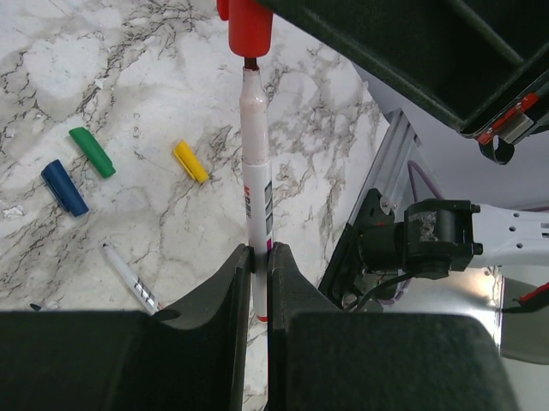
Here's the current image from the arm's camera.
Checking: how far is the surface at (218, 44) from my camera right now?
Somewhere near 36.9 cm.

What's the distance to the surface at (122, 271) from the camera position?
Maybe 25.5 cm.

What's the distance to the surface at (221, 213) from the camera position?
The camera is 33.4 cm from the surface at (221, 213).

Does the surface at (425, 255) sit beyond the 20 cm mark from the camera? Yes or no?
Yes.

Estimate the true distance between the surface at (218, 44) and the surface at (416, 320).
Straight line: 39.6 cm.

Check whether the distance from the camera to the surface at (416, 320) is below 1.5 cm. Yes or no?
No.

